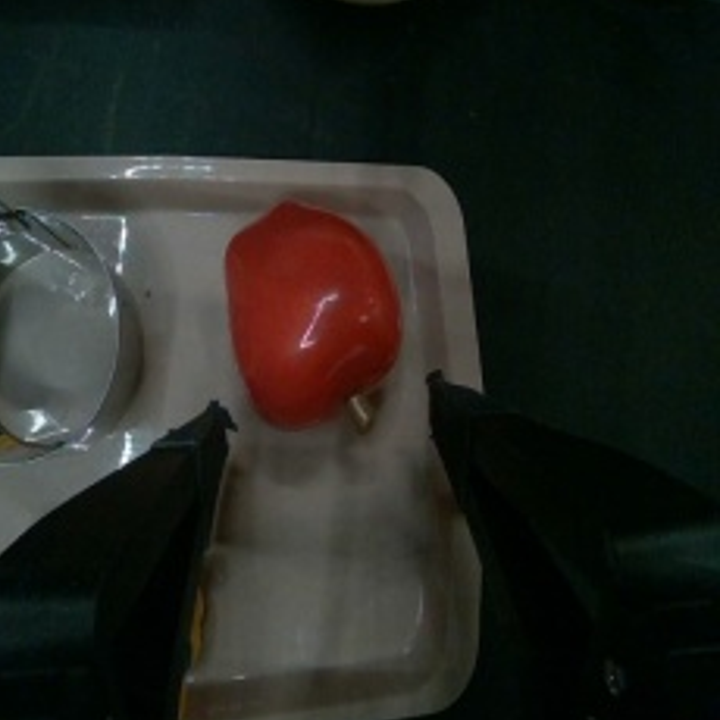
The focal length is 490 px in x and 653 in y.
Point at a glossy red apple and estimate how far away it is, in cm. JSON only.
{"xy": [314, 314], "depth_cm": 13.5}
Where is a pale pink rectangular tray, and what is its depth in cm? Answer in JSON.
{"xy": [436, 608], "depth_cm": 18.1}
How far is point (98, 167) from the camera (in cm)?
17.2
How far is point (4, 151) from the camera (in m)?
0.180
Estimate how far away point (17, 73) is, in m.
0.182
